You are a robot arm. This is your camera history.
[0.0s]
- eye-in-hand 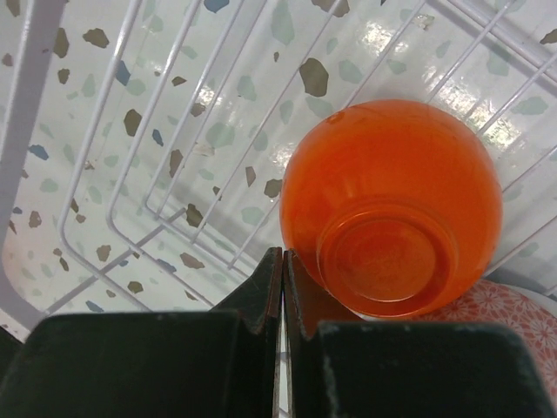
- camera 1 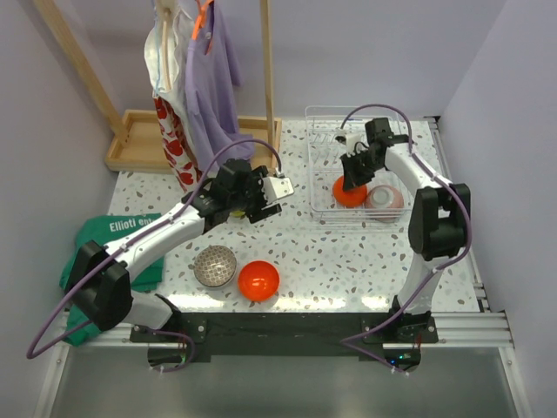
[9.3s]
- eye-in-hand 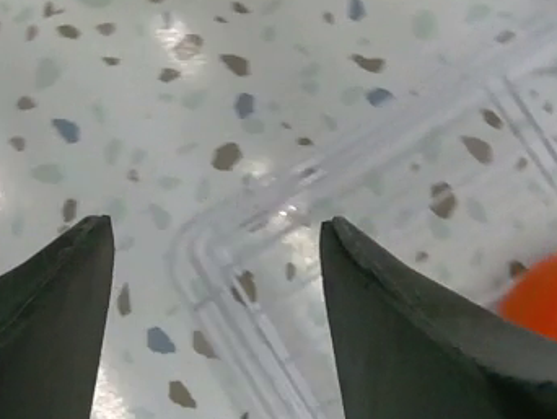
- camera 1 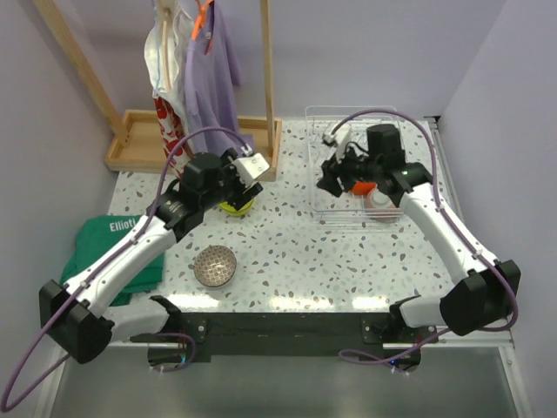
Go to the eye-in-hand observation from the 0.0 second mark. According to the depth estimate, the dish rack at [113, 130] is 24.3 cm from the camera.
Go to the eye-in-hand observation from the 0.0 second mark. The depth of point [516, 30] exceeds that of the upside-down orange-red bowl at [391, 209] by 4.1 cm.
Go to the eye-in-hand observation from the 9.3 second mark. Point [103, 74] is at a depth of 37.5 cm.
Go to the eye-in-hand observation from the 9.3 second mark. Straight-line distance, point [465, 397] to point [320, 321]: 31.3 cm.
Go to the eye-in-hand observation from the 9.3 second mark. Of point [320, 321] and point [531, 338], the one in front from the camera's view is point [531, 338].
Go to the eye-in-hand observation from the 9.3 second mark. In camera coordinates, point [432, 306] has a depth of 9.6 cm.
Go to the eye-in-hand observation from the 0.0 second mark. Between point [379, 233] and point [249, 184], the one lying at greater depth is point [249, 184].
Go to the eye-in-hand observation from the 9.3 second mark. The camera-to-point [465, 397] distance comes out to 6.9 cm.
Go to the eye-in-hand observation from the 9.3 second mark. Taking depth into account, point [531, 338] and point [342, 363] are 5.2 cm apart.
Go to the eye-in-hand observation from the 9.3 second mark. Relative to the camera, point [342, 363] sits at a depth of 13.4 cm.
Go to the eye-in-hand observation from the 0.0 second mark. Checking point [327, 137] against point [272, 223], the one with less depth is point [327, 137].
